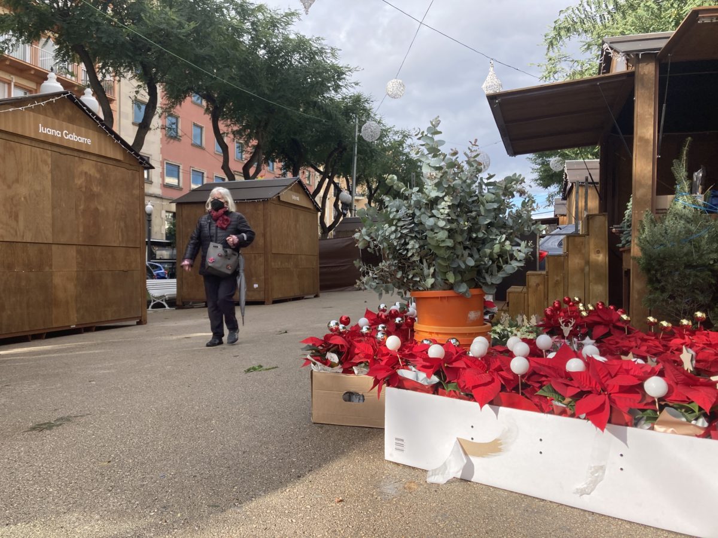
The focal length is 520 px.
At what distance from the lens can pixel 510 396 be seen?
215cm

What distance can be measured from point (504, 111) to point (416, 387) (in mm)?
4658

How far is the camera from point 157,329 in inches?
303

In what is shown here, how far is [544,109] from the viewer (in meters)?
6.21

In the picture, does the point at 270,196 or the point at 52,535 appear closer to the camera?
the point at 52,535

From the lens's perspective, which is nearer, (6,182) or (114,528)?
(114,528)

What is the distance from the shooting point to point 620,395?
6.15ft

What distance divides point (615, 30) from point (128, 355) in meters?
17.5

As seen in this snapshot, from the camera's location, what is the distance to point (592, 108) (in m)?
6.55

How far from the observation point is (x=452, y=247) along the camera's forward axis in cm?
286

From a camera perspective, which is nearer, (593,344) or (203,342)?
(593,344)

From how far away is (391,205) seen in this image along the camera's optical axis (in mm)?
3006

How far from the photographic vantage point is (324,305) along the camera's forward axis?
1131 cm

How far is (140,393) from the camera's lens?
149 inches

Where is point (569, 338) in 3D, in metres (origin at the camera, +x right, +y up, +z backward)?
(1.34, -0.44, -3.30)

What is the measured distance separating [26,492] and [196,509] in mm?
775

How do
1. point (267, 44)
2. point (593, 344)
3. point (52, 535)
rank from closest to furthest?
point (52, 535)
point (593, 344)
point (267, 44)

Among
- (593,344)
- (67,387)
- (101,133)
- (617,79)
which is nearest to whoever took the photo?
(593,344)

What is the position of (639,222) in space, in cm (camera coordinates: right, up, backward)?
(249, 42, -460)

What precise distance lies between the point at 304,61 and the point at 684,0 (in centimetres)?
1260

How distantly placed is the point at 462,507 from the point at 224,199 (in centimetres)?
457

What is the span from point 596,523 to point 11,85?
30359mm

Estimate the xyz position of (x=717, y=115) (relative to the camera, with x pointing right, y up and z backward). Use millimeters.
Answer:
(5018, 2159, -7262)
